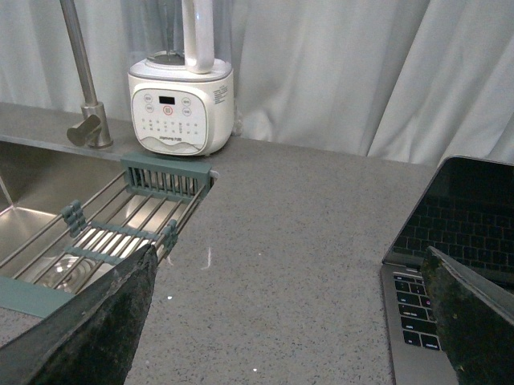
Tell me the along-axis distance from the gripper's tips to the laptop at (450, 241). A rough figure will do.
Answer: 23 centimetres
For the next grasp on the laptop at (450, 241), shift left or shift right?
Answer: right
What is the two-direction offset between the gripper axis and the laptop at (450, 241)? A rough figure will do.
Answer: right: 23 centimetres and down: 17 centimetres
